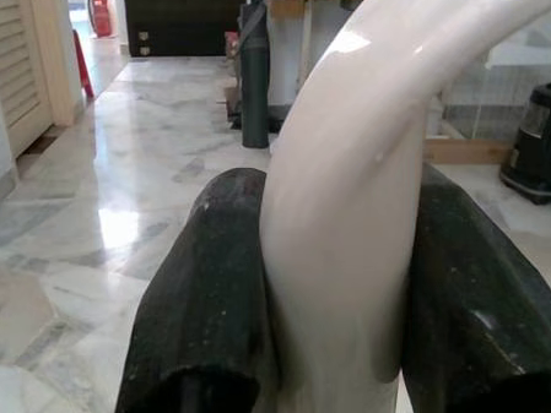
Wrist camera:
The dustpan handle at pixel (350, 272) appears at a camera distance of 0.062 m.
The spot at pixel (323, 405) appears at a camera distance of 0.075 m.
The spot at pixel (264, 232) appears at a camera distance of 0.067 m.
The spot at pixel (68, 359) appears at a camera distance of 1.098 m.
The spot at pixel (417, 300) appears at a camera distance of 0.063 m.
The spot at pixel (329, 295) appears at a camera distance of 0.064 m.
